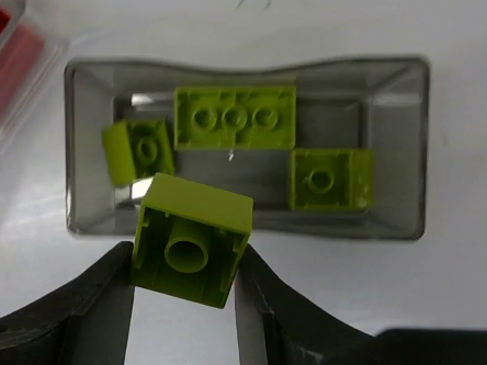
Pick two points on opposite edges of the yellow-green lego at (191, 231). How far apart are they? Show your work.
Real span: about 3.8 cm
Edge pixels: (173, 295), (205, 185)
Apparent span = sqrt((205 - 173)^2 + (295 - 185)^2) = 115 px
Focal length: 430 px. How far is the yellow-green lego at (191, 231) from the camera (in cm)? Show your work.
Depth = focal length * real span / apparent span = 430 * 3.8 / 115 = 14.2 cm
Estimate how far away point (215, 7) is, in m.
0.249
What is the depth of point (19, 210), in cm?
26.5
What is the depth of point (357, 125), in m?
0.248
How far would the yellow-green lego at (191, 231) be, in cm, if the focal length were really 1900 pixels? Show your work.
Depth = focal length * real span / apparent span = 1900 * 3.8 / 115 = 62.8 cm
